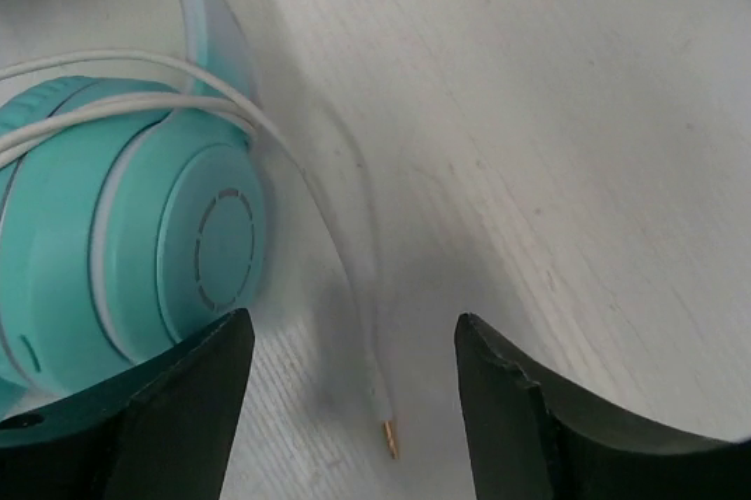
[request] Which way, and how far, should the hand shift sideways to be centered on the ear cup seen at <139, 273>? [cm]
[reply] left by 4.4 cm
